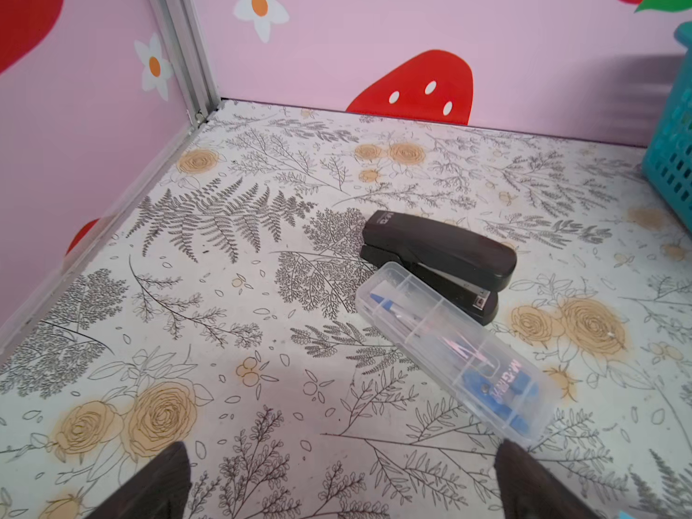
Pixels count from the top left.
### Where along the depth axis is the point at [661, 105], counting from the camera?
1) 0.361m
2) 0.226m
1

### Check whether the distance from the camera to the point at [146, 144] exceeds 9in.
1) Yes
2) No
1

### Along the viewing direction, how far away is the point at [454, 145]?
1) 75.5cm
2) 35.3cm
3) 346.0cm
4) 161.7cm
2

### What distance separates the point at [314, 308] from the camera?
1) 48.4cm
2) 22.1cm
2

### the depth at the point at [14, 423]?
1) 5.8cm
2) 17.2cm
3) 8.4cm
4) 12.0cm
2

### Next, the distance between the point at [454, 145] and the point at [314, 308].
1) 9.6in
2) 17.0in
1

